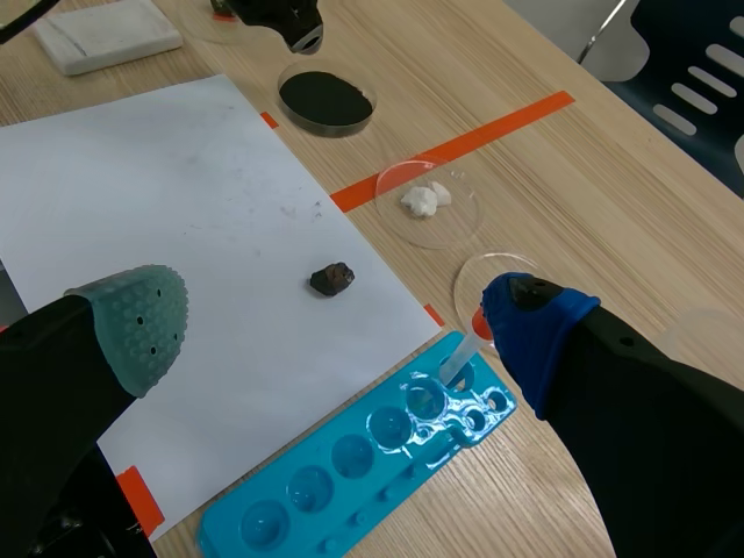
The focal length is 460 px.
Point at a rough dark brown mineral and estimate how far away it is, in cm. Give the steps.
Position in the image: (334, 278)
Edges: (315, 289), (351, 269)
Size in pixels = √((351 - 315)² + (289 - 269)²) = 41 px
Real size ≈ 2.8 cm
Distance from the camera = focal length × real size / size in pixels = 460 × 2.8 / 41 = 31.4 cm
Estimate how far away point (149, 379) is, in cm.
10.5
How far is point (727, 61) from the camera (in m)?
0.93
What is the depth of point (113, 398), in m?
0.09
